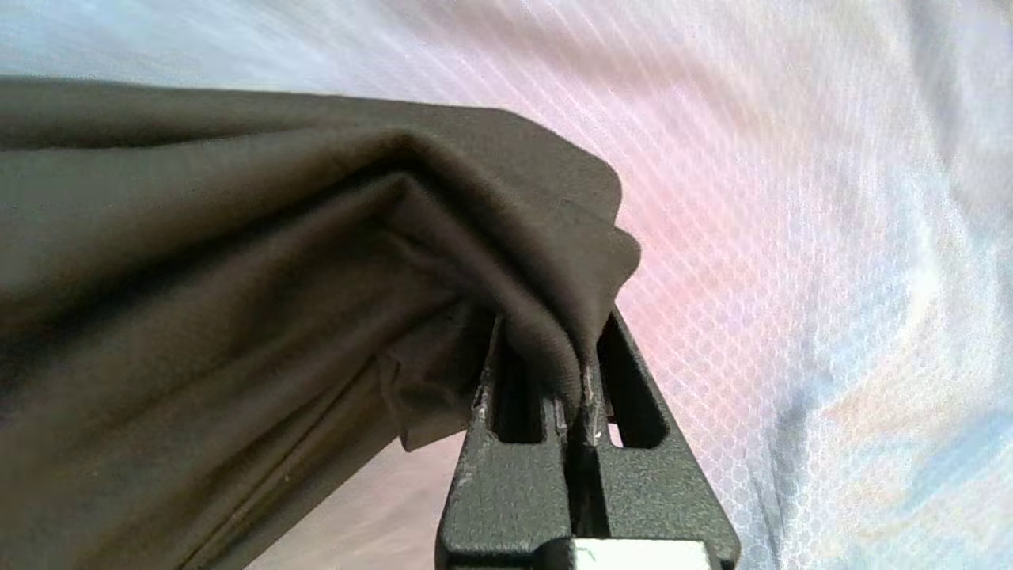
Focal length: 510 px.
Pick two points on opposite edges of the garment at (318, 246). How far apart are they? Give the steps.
Physical span ≈ 12.0 cm
Endpoints: (317, 500), (319, 97)
Span in the image = √((319 − 317)² + (500 − 97)²) = 403 px
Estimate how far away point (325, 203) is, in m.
0.138
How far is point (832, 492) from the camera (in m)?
0.234
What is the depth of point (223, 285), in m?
0.130
